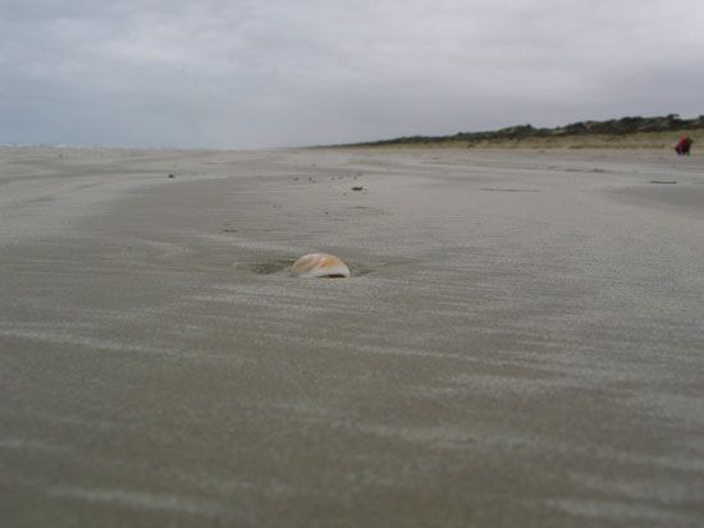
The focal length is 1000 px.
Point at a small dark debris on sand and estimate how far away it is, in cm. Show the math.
Position in the image: (510, 189)
Endpoints: (481, 188), (539, 191)
Size in the image = sqrt((539 - 481)^2 + (191 - 188)^2) = 58 px
Actual size: about 23.0 cm
Distance = focal length * actual size / size in the image = 1000 * 23.0 / 58 = 396.6 cm
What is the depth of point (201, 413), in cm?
159.8
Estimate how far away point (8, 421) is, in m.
1.58
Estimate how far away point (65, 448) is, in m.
1.54
